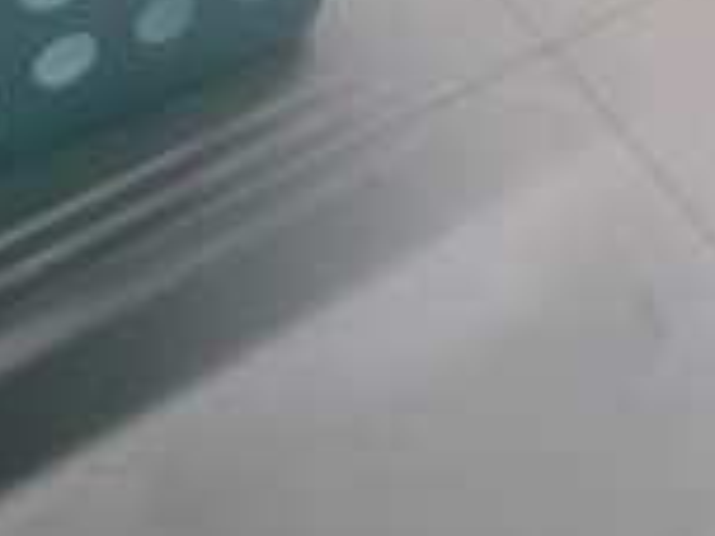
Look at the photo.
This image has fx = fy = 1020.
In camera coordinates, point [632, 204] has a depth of 6 in.
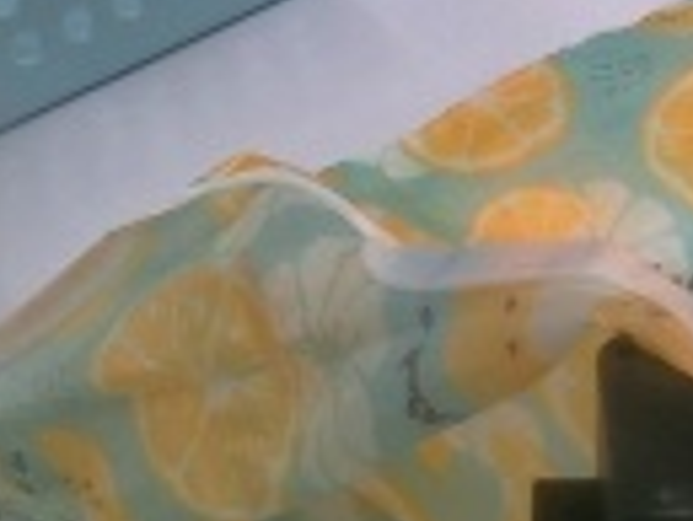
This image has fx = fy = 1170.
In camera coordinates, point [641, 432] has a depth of 4 in.
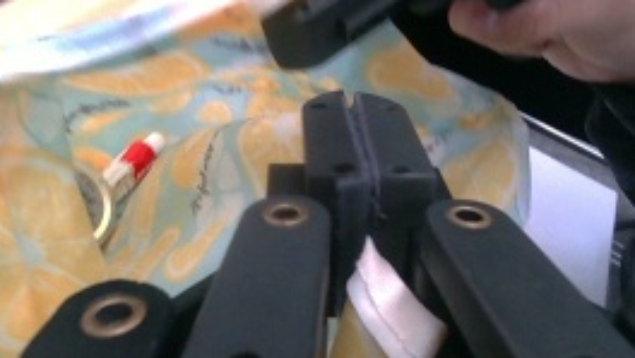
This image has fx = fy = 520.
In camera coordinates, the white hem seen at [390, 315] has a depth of 3 in.
